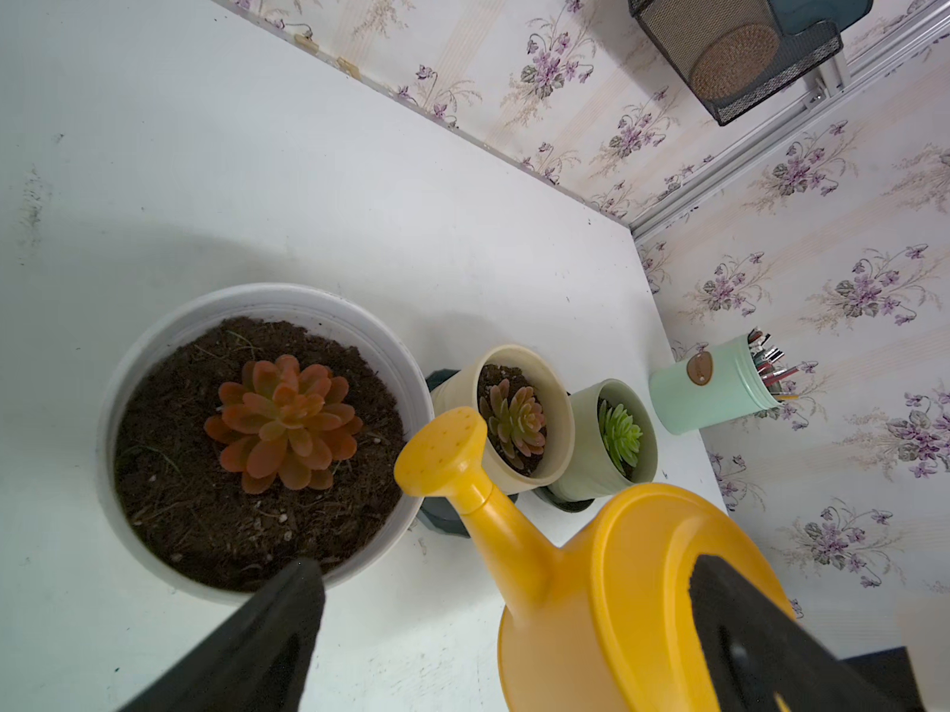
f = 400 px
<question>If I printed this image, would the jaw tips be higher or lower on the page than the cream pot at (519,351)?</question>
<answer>lower</answer>
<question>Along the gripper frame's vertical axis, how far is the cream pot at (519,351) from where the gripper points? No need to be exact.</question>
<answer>down: 2 inches</answer>
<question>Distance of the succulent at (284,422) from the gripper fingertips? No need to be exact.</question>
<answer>5 inches</answer>
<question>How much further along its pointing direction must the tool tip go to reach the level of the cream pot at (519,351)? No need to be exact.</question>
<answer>9 inches</answer>
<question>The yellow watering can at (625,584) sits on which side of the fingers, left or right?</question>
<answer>right</answer>
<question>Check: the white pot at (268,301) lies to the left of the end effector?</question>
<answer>yes</answer>
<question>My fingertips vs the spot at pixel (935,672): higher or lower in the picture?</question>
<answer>higher</answer>
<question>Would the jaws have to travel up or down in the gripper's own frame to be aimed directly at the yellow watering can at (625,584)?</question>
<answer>down</answer>
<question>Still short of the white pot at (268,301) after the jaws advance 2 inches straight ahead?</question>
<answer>yes</answer>
